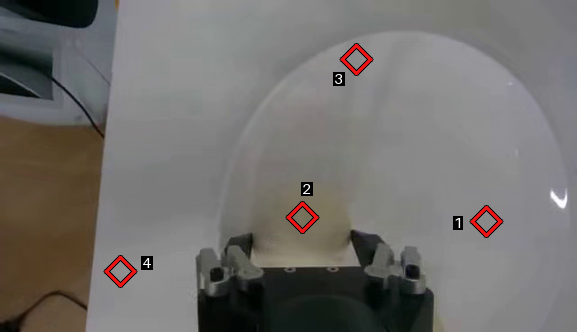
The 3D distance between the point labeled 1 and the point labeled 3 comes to 19.4 centimeters.
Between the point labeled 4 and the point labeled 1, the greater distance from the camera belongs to the point labeled 1.
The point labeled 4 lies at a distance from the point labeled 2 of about 15.1 centimeters.
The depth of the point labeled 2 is 25.7 centimeters.
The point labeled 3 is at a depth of 23.0 centimeters.
